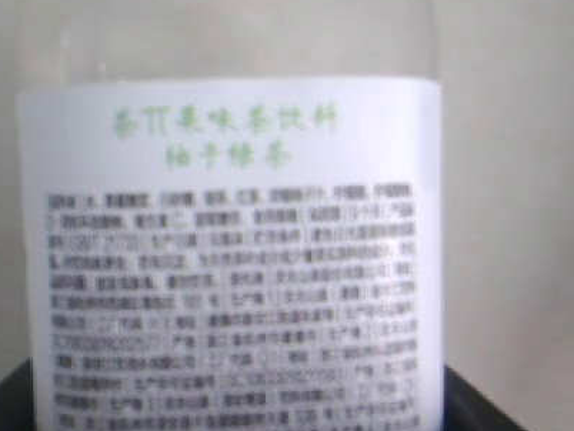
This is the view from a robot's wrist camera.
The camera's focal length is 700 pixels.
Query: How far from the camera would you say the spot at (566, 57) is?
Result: Somewhere near 16.5 centimetres.
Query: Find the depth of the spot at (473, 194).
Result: Looks like 16.6 centimetres.
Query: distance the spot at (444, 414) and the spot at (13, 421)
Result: Around 5.9 centimetres, point to point.
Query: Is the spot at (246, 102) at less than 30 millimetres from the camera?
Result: No.
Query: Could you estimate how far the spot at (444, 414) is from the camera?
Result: About 10.1 centimetres from the camera.
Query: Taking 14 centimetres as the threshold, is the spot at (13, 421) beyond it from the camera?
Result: No.
